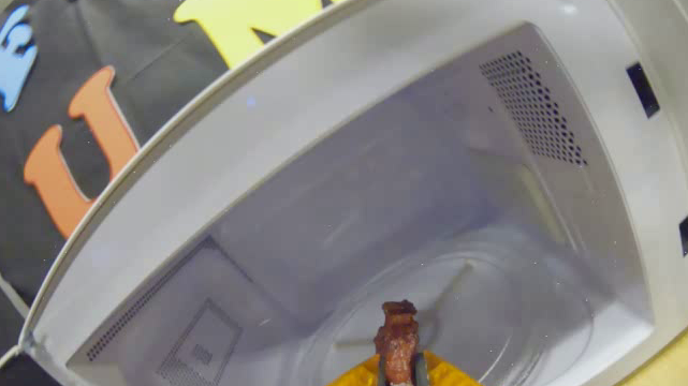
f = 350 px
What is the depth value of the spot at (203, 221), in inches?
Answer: 4 inches.
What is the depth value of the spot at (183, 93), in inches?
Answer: 20 inches.
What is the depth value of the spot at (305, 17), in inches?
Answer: 18 inches.
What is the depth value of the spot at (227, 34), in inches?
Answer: 18 inches.
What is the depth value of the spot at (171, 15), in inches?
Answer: 18 inches.
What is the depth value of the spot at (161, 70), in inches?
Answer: 20 inches.
